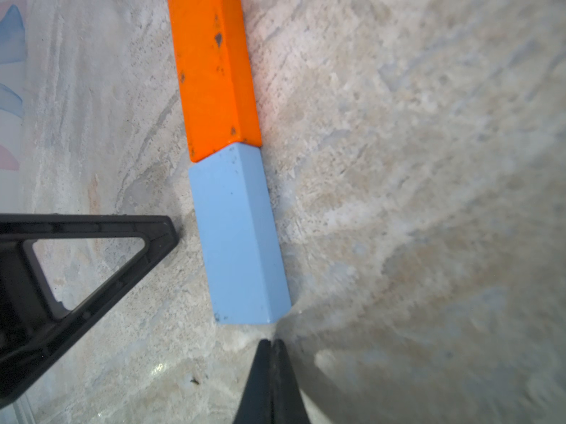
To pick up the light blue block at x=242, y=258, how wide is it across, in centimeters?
3.1 cm
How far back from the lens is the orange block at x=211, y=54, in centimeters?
9.0 cm
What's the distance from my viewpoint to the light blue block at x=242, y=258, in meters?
0.087 m
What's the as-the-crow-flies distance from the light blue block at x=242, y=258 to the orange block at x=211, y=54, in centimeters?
7.1 cm
